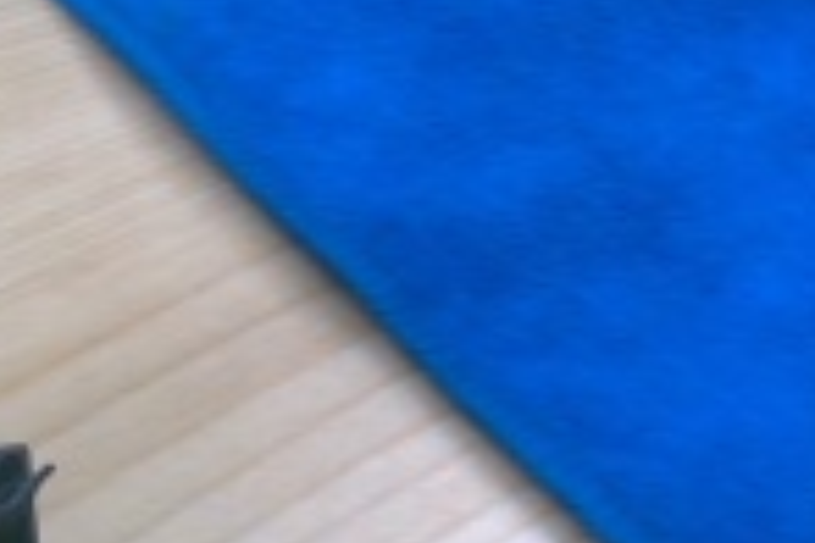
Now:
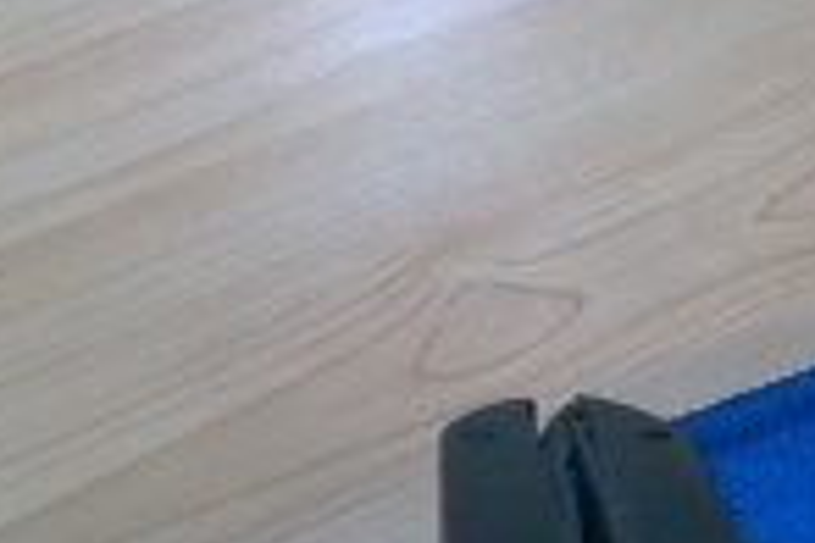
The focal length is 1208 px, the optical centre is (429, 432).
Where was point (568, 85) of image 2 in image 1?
out of view
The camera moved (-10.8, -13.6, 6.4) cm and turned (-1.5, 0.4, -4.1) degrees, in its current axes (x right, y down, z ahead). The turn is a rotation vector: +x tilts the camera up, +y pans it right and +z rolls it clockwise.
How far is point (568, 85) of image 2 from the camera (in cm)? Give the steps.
In image 1: out of view, so can't triangulate
Depth ≈ 21.9 cm
